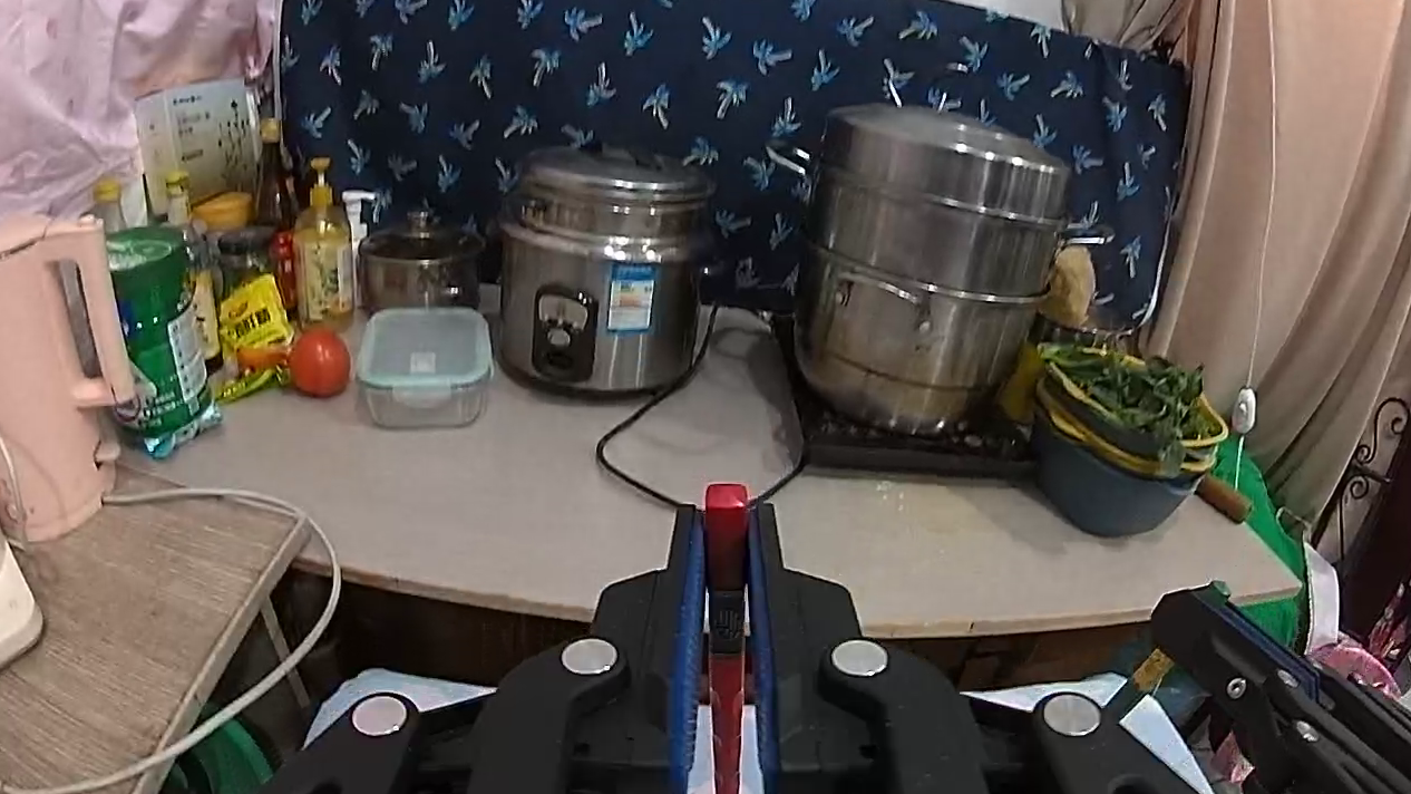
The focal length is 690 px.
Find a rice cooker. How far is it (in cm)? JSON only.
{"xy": [604, 313], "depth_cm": 72.0}
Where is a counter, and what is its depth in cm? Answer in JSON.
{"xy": [546, 470], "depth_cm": 64.8}
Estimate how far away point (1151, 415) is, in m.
0.58
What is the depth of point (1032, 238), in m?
0.63
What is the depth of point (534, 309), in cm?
72.3
